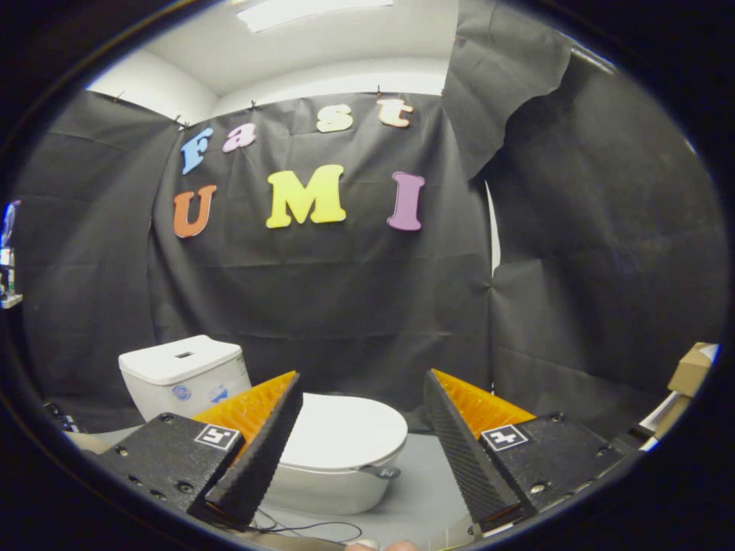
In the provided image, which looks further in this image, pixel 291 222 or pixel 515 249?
pixel 291 222

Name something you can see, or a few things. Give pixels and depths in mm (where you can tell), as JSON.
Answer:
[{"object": "toilet lid", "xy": [346, 431]}, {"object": "toilet tank", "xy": [185, 375], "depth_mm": 389}]

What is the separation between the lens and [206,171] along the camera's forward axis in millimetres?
1035

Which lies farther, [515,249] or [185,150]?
[185,150]

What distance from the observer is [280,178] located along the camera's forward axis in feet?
3.44

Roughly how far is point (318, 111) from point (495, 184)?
3.581ft

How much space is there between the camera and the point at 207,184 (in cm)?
103.3

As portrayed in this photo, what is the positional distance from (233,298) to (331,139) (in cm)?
102.6

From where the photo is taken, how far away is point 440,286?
99.1 centimetres

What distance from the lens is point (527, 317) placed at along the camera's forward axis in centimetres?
64.8

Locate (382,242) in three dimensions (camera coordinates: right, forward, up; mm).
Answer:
(63, 1030, 157)

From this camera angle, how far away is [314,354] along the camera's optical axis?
1000 mm

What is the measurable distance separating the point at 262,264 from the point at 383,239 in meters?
0.54

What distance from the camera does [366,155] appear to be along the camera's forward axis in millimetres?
1053

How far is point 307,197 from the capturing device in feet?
3.42

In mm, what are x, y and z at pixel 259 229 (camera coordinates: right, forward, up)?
(-487, 1027, 238)

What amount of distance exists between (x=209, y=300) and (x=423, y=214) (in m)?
1.10

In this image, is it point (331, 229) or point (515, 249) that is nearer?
point (515, 249)
